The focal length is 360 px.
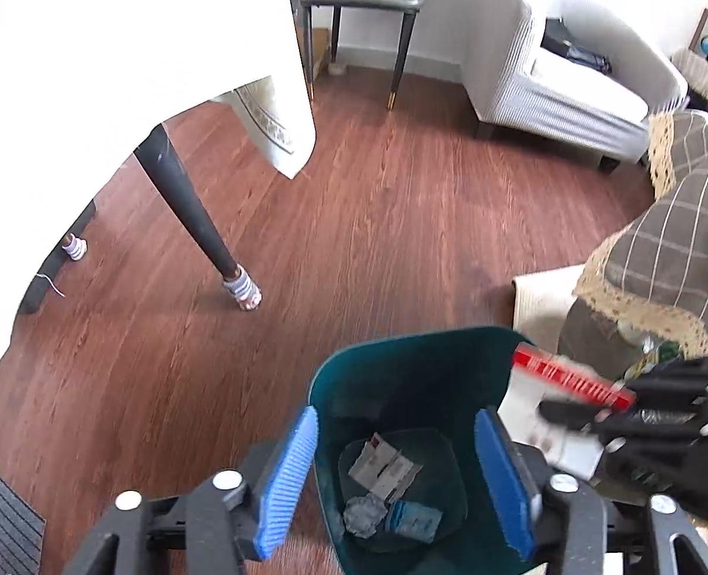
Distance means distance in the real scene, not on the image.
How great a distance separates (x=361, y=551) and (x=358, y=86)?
58.63 inches

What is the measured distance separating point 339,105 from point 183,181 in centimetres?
94.6

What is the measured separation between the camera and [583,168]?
1093 mm

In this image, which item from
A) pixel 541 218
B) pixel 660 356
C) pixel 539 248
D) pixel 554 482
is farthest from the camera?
pixel 541 218

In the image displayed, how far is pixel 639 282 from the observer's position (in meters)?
0.27

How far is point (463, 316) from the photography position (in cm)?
66.2

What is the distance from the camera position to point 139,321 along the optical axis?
622 mm

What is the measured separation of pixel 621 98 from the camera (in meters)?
0.80

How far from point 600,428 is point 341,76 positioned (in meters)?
1.60

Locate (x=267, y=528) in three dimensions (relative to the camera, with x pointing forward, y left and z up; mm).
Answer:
(68, 22, -55)

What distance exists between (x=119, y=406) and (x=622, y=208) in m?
1.50

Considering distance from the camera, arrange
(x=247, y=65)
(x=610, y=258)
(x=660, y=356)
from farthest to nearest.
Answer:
(x=660, y=356)
(x=610, y=258)
(x=247, y=65)

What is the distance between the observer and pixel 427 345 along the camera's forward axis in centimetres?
32.4

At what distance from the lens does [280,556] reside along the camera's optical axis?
15.88 inches

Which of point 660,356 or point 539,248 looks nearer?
point 660,356

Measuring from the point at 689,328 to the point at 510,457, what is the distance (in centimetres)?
31.6

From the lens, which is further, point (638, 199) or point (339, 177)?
point (638, 199)

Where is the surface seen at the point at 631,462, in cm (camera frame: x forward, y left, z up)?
(10.7, -12.0, -7.5)

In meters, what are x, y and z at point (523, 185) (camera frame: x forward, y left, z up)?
(0.955, -0.492, 0.313)

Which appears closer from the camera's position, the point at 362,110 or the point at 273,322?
the point at 273,322

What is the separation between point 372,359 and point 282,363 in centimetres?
31.0

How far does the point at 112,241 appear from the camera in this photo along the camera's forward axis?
749mm

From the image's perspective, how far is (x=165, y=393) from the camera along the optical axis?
21.31 inches
